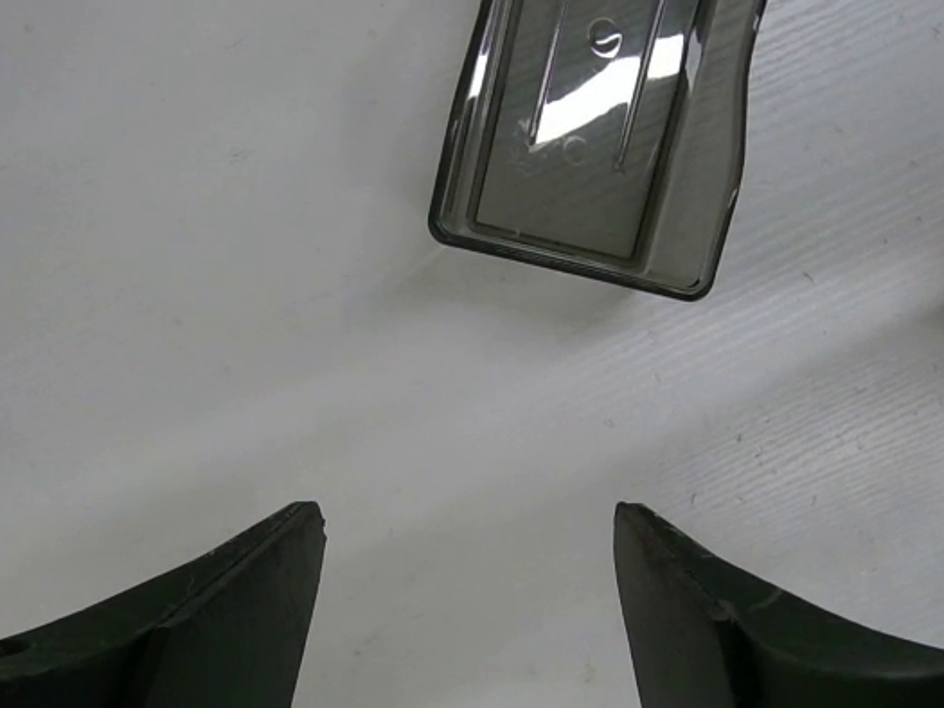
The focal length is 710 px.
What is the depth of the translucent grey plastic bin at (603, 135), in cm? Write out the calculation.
Real size ≈ 10.2 cm
Opposite edges: (457, 91), (743, 155)
Apparent size = sqrt((743 - 457)^2 + (155 - 91)^2) = 293 px
Distance = focal length * real size / apparent size = 710 * 10.2 / 293 = 24.7 cm
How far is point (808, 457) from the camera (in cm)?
27.2
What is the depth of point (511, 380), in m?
0.26
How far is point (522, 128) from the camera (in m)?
0.24
